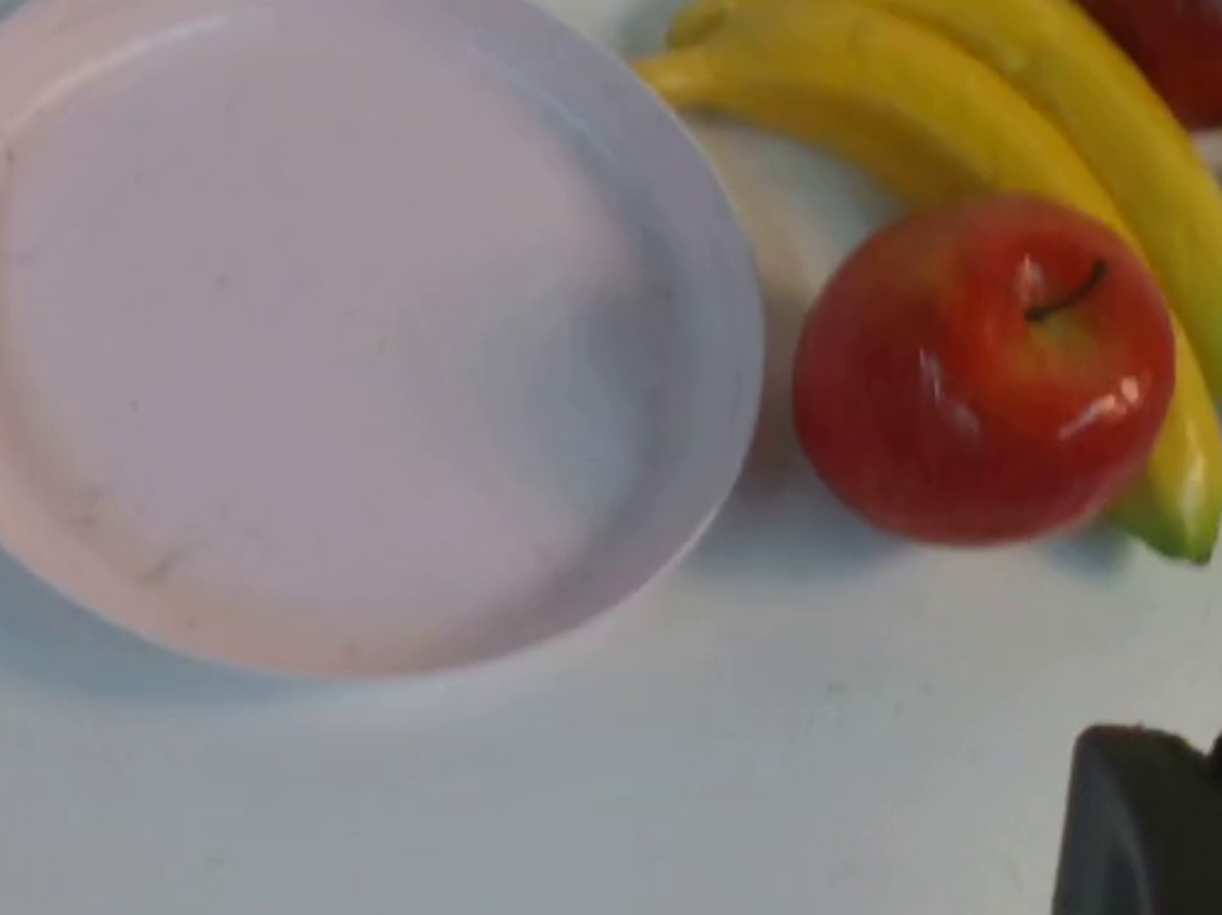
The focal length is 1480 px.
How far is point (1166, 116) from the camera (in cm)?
38.4
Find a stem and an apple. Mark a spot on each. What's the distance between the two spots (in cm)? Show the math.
Stem: at (1073, 295), depth ≈ 30.2 cm
Apple: at (987, 354), depth ≈ 29.5 cm
Difference across the image ≈ 2.3 cm
Depth difference = 30.2 - 29.5 = 0.7 cm
Straight-line distance = √(difference across the image² + depth difference²) = √(2.3² + 0.7²) = 2.4 cm
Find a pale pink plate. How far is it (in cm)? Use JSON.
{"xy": [322, 305], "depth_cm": 33.3}
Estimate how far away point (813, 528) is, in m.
0.349
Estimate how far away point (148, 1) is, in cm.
33.8
